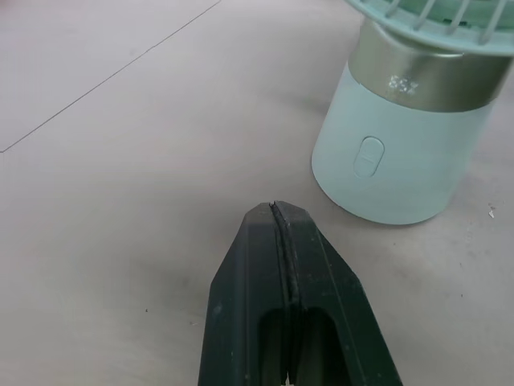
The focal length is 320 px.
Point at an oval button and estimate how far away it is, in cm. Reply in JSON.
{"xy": [369, 155], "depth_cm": 13.9}
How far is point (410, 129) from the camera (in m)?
0.13
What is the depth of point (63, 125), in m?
0.21
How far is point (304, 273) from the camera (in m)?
0.06
